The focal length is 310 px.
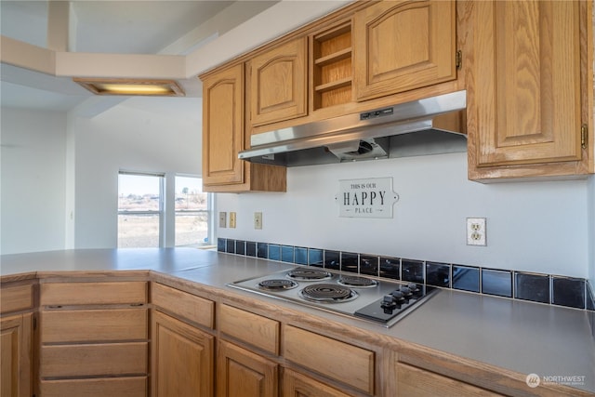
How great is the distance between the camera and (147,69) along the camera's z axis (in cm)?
200

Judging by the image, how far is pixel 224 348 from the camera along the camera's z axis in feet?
4.26

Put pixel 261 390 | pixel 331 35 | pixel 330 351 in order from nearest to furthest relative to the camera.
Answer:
pixel 330 351, pixel 261 390, pixel 331 35

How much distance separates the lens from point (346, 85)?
4.77 feet

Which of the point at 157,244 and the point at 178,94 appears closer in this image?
the point at 178,94

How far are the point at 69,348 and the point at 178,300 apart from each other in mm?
729

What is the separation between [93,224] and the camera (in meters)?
4.03

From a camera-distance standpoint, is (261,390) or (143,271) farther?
(143,271)

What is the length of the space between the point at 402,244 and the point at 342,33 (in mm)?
1039

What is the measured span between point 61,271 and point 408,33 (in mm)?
2025

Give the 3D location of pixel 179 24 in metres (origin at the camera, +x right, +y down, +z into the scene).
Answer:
(-0.86, -1.27, 2.26)

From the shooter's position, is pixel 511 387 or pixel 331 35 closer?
pixel 511 387

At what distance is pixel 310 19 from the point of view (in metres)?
1.44

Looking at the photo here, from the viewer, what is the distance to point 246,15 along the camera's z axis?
6.71 feet

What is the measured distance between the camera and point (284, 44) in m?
1.58

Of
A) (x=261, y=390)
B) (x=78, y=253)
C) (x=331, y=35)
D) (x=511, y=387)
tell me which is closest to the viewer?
(x=511, y=387)

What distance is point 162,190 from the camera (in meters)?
4.84

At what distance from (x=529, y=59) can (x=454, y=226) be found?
66 centimetres

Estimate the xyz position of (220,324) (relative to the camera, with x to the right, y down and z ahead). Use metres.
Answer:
(-0.33, 0.54, 1.32)

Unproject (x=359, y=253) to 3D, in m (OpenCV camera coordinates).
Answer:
(0.32, 0.28, 1.60)

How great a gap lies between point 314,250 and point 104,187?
11.8 feet

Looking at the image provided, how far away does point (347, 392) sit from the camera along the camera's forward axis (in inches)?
37.1

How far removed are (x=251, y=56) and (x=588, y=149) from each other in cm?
152
